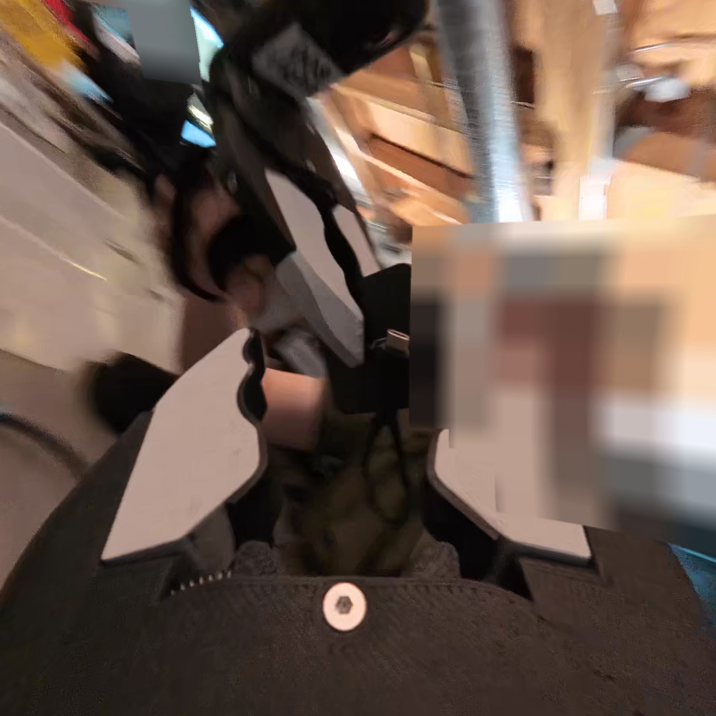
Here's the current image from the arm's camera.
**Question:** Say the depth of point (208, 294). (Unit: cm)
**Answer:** 22.2 cm

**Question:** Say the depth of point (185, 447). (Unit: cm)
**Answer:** 7.9 cm

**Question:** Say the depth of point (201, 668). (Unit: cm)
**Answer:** 4.5 cm

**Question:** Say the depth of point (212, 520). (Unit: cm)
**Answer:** 6.5 cm

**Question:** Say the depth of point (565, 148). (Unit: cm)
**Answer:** 266.9 cm

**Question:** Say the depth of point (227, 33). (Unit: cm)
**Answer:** 17.0 cm

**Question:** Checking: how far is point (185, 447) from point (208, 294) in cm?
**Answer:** 16.4 cm

